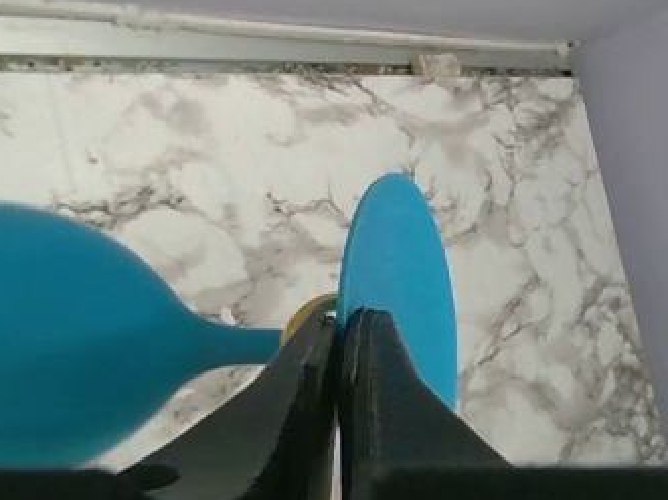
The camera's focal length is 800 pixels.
From the viewpoint of this photo, pixel (650, 264) is 84.2 centimeters away.
The distance from the camera to pixel (169, 195) is 44.9 centimeters.
The camera depth at pixel (90, 302) is 19.4 centimeters.
Looking through the camera, pixel (284, 219) is about 50.5 centimeters away.
Depth-wise, of pixel (156, 116) and pixel (19, 306), the nearer is pixel (19, 306).
The estimated depth of pixel (229, 94) from the camera is 49.1 centimeters.
Measured in 3D, the distance from pixel (169, 195) to pixel (156, 116) is 4.5 centimeters.
The distance separating pixel (90, 302) and pixel (650, 264) is roughly 76.3 centimeters.
